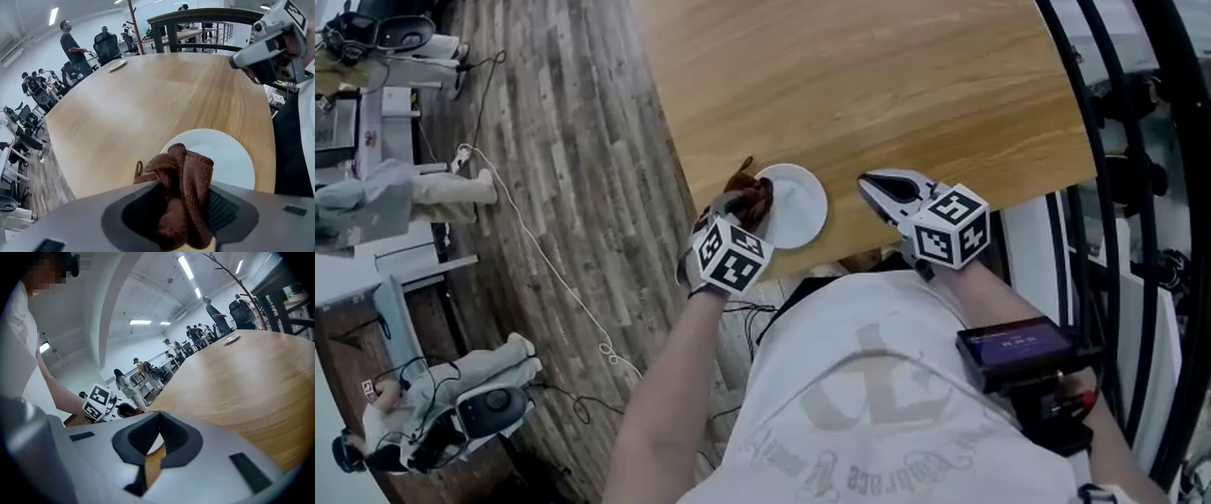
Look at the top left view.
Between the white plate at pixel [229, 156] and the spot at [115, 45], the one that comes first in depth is the white plate at pixel [229, 156].
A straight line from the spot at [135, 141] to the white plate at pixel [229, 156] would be 7.3 in long.
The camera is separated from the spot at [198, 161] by 3.2 in.
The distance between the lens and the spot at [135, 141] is 8.7 in.
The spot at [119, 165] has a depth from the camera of 7.7 in.
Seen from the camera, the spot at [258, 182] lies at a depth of 3.9 in.
